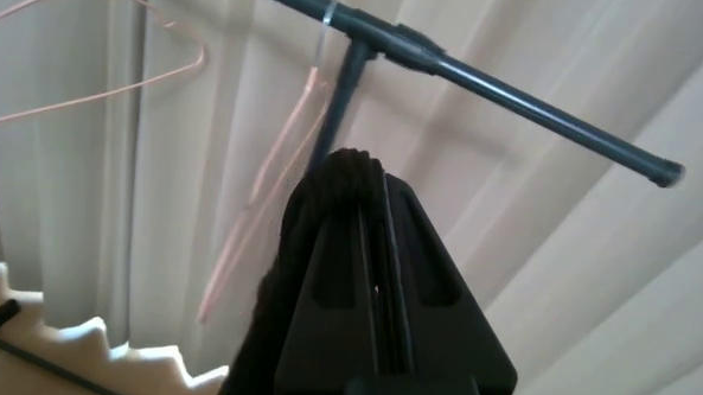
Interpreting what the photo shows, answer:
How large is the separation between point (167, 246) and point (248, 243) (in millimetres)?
210

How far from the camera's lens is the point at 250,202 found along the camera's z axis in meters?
0.81

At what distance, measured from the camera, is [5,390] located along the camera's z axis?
0.99 metres

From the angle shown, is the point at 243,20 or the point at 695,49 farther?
the point at 243,20

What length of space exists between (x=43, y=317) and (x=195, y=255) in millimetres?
658

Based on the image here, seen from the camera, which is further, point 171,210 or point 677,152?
point 171,210

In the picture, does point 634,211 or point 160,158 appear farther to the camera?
point 160,158

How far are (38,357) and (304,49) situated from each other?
117.6 centimetres

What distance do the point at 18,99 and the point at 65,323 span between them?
725mm

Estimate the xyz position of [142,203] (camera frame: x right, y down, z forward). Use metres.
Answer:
(-0.456, 0.013, 0.827)

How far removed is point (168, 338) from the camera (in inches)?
46.05

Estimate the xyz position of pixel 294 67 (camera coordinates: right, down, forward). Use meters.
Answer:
(-0.093, -0.213, 0.629)

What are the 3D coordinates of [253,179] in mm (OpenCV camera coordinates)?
(-198, -36, 773)

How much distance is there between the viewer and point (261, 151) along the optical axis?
735 millimetres

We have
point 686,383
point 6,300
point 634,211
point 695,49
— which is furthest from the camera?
point 6,300

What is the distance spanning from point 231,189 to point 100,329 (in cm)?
83.0

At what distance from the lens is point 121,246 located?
0.89 meters

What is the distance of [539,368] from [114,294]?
3.455 feet

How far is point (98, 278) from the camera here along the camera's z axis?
1.09 m

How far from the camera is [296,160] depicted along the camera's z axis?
75.6 centimetres

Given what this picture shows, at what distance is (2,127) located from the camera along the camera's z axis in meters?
0.84

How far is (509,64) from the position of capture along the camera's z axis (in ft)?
1.73

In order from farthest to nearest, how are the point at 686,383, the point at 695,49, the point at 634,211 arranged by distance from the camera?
the point at 686,383 > the point at 634,211 > the point at 695,49
